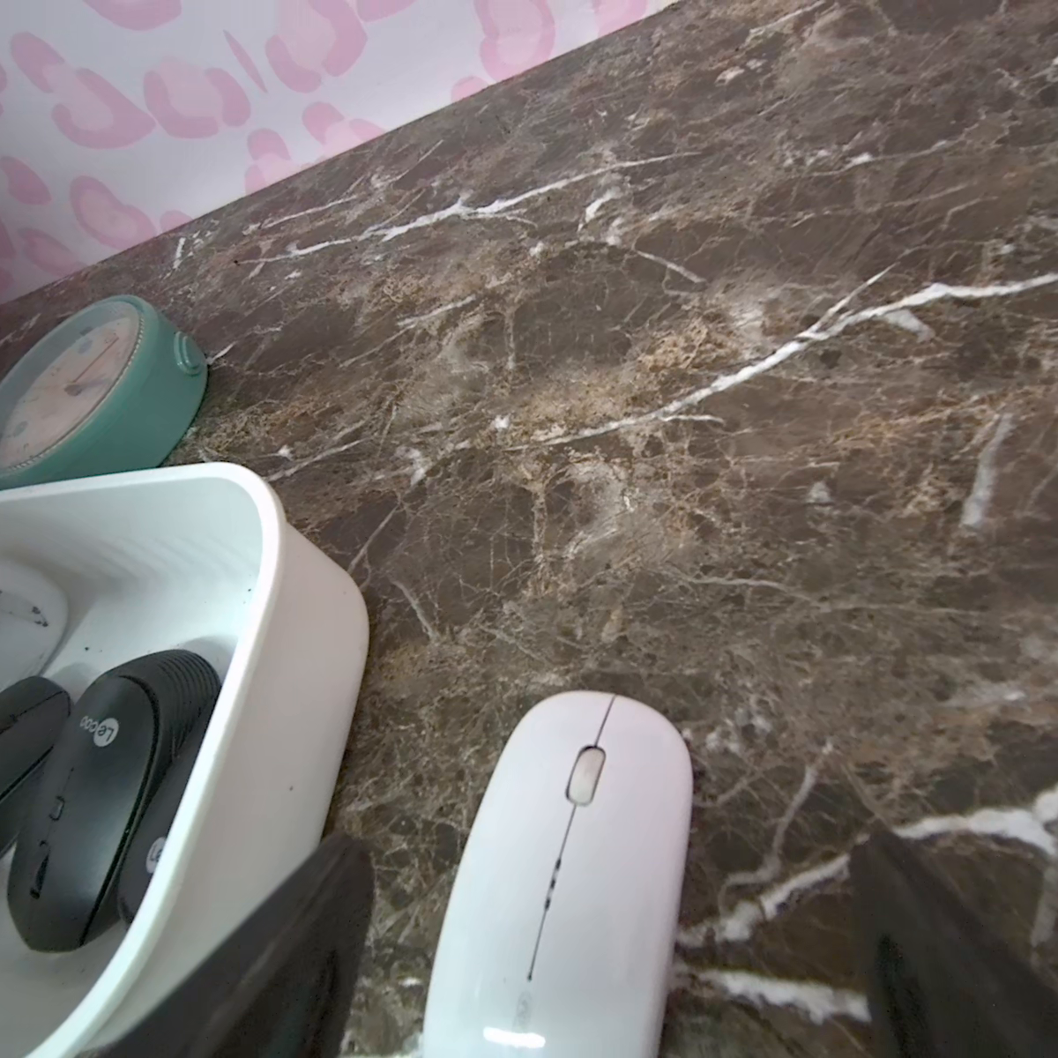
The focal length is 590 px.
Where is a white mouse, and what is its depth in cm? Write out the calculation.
Location: (550, 972)
Endpoints: (460, 866), (678, 900)
Size in pixels = sqrt((678 - 460)^2 + (900 - 866)^2) = 221 px
Actual size ≈ 5.7 cm
Depth = focal length * actual size / size in pixels = 590 * 5.7 / 221 = 15.2 cm
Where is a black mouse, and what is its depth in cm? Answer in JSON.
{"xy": [145, 703], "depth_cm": 21.6}
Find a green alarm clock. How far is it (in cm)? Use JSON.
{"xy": [92, 406], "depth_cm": 31.5}
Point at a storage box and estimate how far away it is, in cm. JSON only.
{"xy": [175, 556], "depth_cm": 25.9}
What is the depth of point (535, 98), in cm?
38.9
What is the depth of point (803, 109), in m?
0.299
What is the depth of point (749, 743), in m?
0.177
